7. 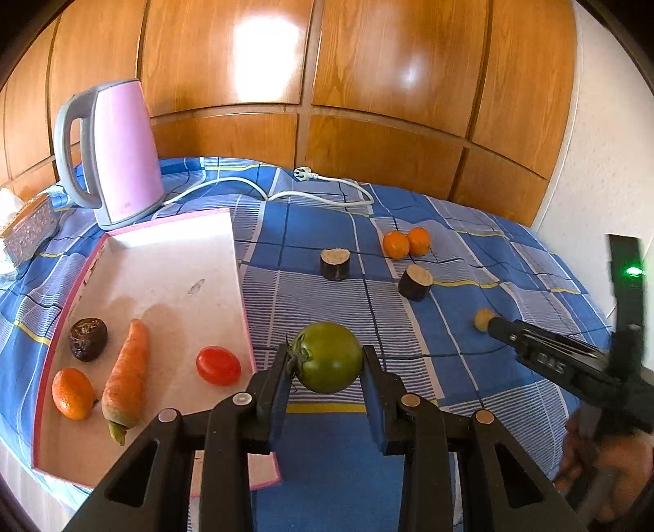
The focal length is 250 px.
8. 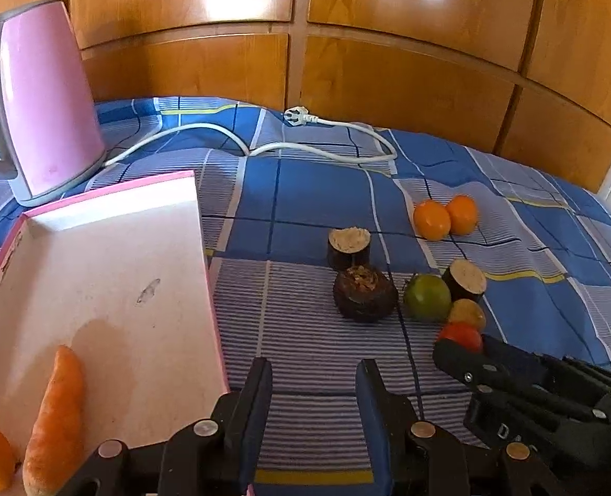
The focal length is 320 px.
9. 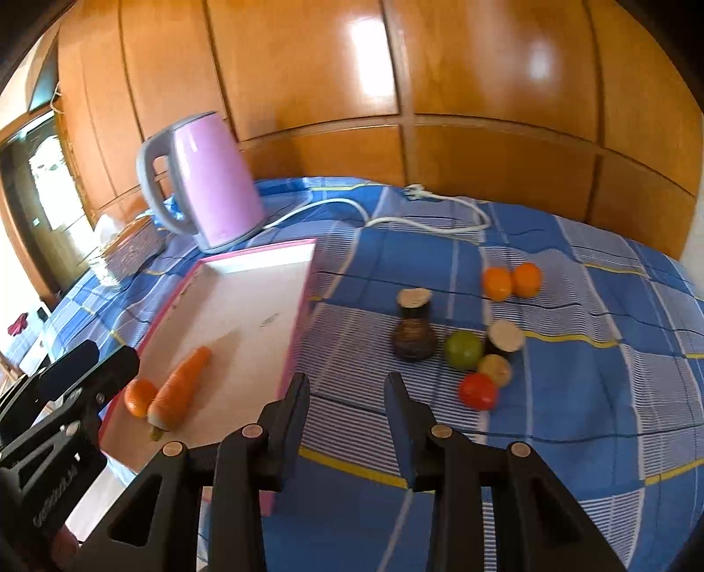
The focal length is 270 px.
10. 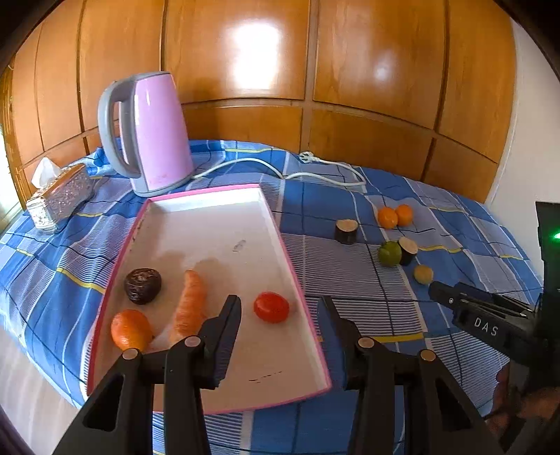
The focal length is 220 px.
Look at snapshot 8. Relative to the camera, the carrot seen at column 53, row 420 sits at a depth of 10.1 cm.
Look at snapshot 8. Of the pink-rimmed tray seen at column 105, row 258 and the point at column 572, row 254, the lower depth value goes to the pink-rimmed tray seen at column 105, row 258.
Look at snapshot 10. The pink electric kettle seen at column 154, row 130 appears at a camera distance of 29.4 cm.
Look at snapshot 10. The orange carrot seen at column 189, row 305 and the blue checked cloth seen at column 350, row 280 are 17.2 cm apart.
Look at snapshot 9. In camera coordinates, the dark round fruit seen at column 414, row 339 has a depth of 21.3 cm.
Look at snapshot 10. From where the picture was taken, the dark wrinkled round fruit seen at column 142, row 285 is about 18.0 cm away.
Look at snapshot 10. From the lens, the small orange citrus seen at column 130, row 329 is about 13.2 cm away.
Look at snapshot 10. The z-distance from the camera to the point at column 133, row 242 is 23.7 cm.
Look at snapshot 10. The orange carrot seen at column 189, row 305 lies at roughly 16.6 cm from the camera.
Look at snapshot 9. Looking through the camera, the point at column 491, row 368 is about 18.1 cm away.
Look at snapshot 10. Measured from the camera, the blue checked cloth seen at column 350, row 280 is 23.4 cm away.
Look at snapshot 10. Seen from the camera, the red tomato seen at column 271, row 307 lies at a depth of 17.3 cm.
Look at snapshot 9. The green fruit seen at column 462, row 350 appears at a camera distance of 19.5 cm.
